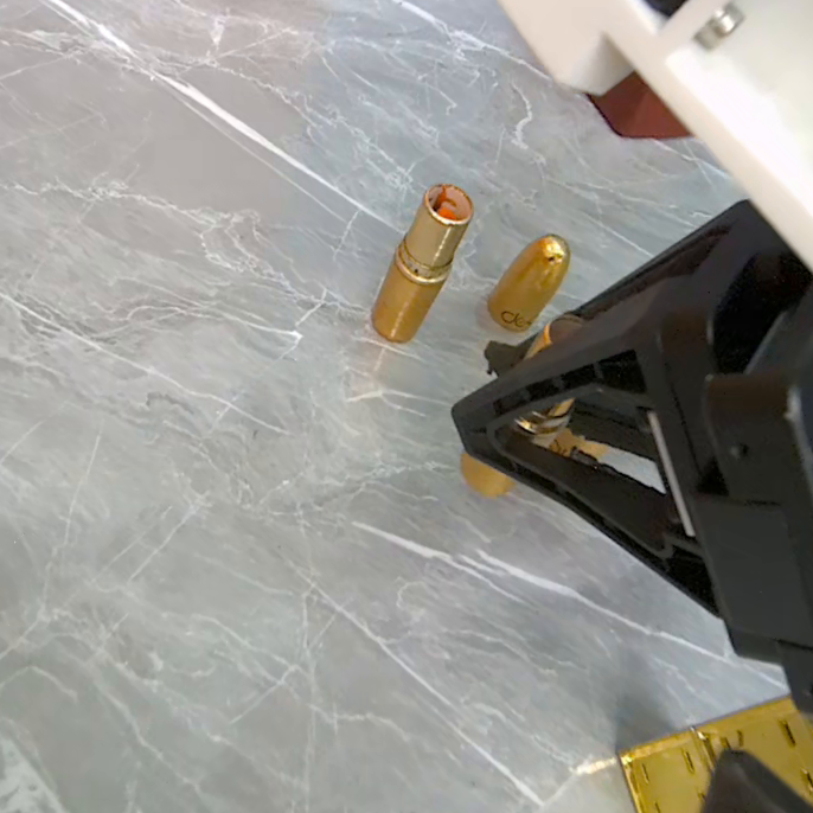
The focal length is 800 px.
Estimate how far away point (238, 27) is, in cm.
36.1
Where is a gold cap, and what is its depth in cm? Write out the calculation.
Position in the image: (527, 285)
Opposite edges: (499, 326), (562, 237)
Size in the image = √((562 - 499)² + (326 - 237)²) = 109 px
Actual size ≈ 4.0 cm
Distance from the camera = focal length · actual size / size in the image = 800 · 4.0 / 109 = 29.4 cm
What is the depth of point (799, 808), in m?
0.08
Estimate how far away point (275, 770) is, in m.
0.21
